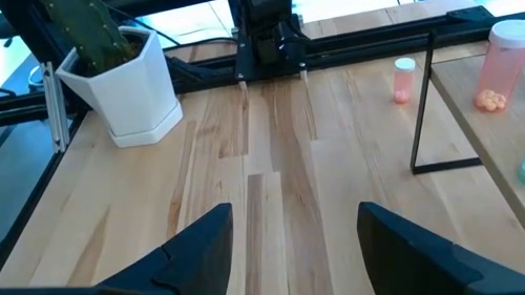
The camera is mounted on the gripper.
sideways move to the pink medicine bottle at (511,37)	right by 14.4 centimeters
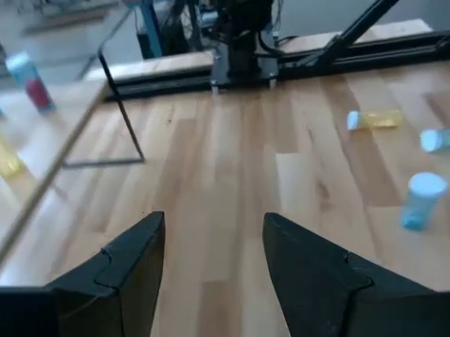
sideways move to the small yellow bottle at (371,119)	right by 24.1 centimeters
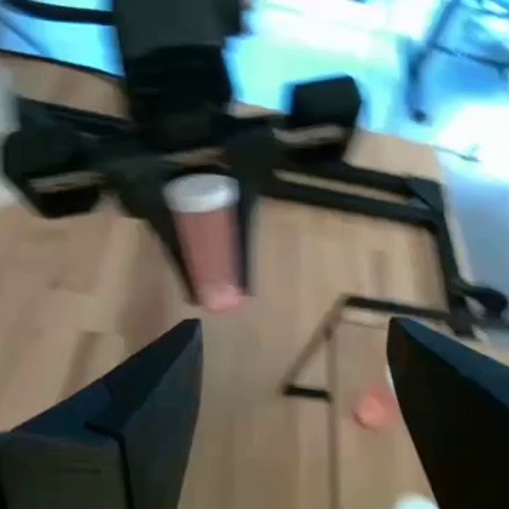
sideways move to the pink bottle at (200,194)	left by 3.9 centimeters
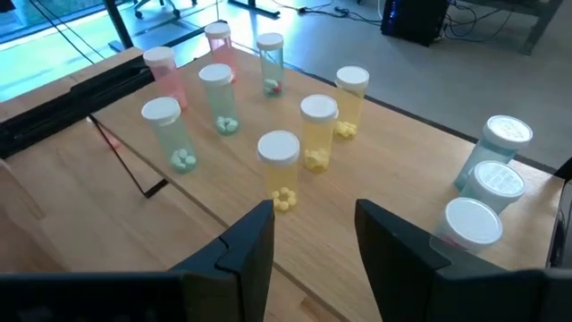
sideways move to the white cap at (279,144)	left by 1.8 centimeters
